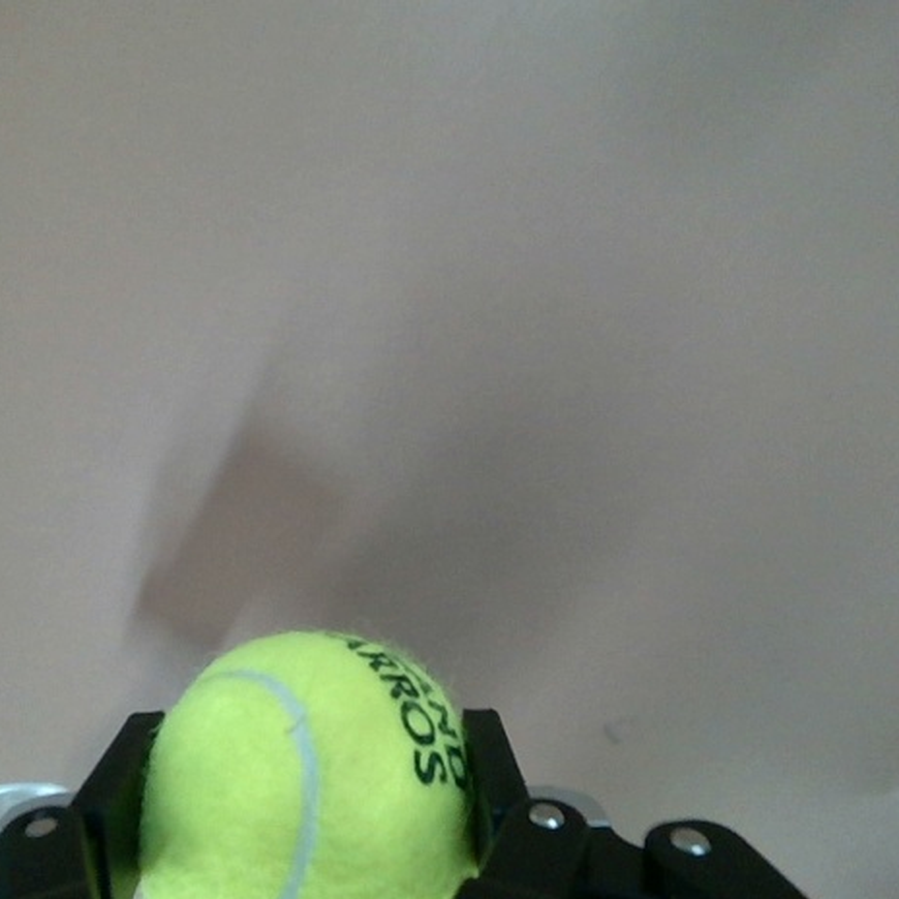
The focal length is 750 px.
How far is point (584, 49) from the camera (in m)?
0.352
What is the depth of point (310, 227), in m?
0.412
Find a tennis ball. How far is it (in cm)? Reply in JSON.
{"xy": [309, 795], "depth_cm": 11.8}
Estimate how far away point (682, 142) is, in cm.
36.1
